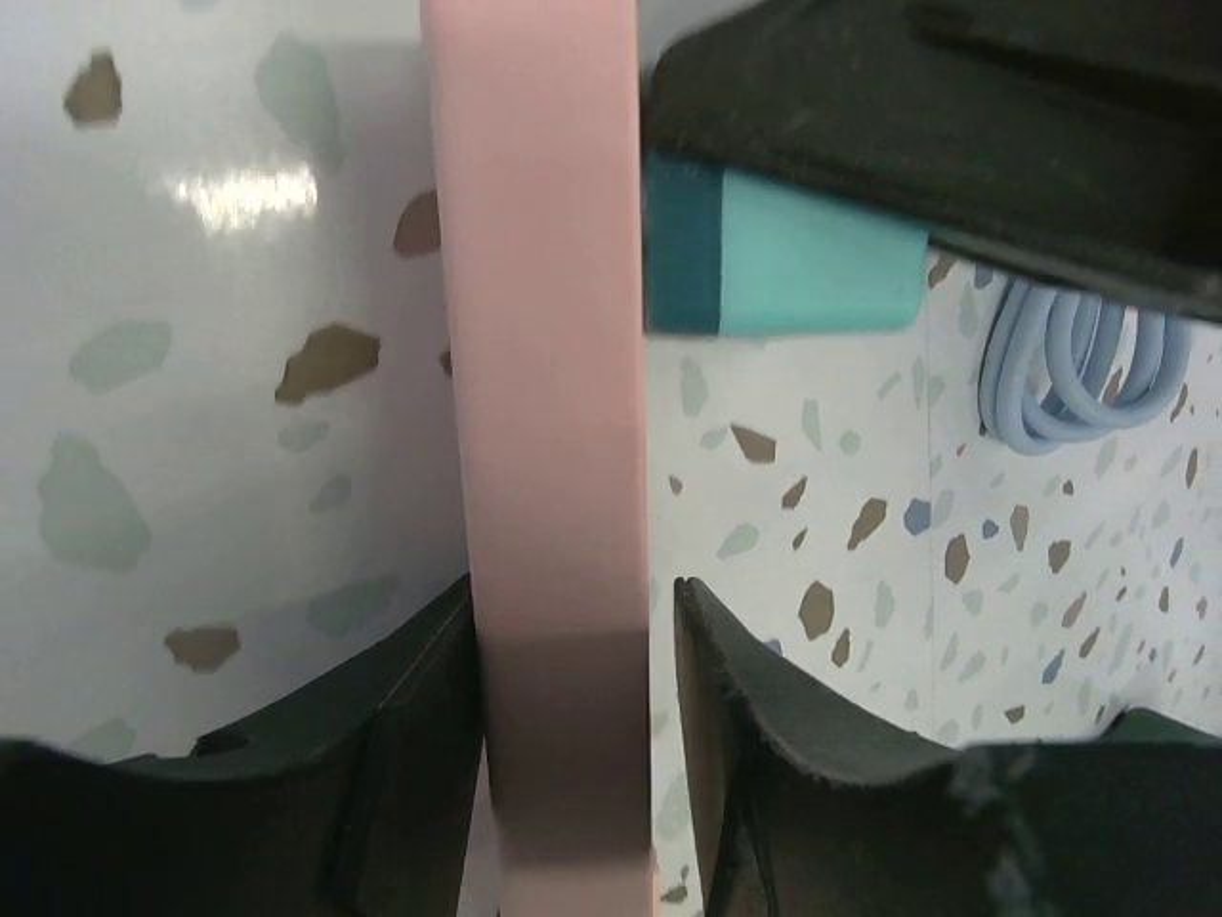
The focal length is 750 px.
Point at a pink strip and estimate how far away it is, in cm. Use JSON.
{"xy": [531, 75], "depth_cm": 9.3}
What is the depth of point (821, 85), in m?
0.099
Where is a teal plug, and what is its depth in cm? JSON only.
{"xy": [753, 256], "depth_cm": 10.9}
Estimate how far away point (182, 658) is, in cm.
12.3
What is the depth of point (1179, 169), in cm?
9.4
